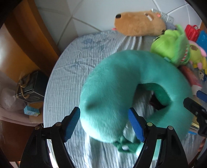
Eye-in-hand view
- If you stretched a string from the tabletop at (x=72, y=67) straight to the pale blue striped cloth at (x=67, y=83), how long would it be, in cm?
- 6.4 cm
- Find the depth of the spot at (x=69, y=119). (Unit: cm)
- 8.1 cm
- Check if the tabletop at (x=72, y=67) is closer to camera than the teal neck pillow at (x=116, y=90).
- no
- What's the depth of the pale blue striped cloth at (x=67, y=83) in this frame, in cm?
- 24.7 cm
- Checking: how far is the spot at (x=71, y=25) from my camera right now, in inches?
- 11.9 in
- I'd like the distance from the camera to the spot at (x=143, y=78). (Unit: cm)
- 14.1 cm
